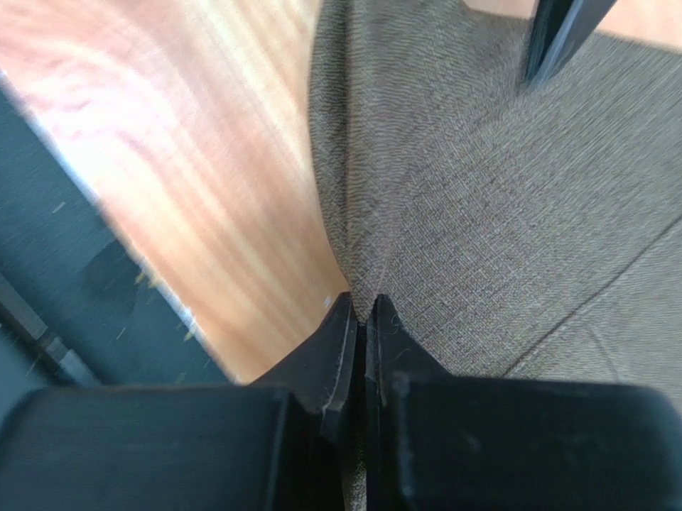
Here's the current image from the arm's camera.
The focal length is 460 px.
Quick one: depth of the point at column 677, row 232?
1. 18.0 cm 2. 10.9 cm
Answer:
1
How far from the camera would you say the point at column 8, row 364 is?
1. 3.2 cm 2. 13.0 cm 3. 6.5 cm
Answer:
2
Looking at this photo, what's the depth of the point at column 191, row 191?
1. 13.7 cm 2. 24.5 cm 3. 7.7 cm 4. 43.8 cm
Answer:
1
